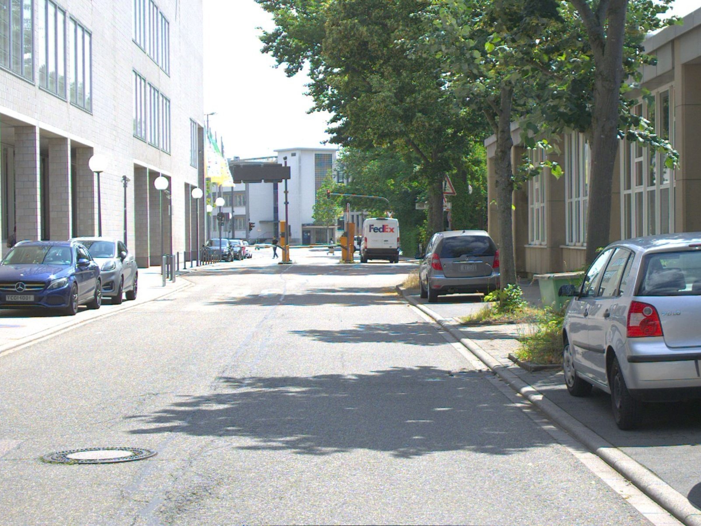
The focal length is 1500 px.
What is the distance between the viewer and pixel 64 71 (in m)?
46.6

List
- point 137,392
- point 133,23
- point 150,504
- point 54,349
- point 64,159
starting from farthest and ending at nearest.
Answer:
point 133,23
point 64,159
point 54,349
point 137,392
point 150,504

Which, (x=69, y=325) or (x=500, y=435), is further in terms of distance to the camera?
(x=69, y=325)

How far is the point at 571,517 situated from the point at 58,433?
5313 millimetres

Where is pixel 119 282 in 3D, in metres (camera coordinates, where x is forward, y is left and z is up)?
(34.13, 5.24, -0.45)

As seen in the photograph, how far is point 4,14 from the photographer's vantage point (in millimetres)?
38471

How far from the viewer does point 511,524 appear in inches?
321

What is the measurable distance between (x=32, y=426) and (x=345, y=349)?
8087mm

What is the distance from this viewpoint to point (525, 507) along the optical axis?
28.1ft

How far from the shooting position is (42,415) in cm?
1330

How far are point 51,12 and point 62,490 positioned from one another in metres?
37.2

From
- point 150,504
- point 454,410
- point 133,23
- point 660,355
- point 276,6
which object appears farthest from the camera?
point 276,6

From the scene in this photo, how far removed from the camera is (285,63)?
72.2 m

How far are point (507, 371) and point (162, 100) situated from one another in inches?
2219

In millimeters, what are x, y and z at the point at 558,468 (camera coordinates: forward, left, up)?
(10125, -1404, -1376)

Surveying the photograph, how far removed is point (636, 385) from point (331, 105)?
6830 centimetres

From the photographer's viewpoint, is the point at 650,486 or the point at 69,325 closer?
the point at 650,486

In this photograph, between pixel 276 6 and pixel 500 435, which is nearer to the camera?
pixel 500 435

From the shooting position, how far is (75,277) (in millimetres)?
28992

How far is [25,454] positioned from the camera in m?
10.8

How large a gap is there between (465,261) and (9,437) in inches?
871

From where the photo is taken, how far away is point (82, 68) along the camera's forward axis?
1965 inches

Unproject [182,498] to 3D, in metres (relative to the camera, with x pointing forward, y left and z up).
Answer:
(8.93, 1.00, -1.39)
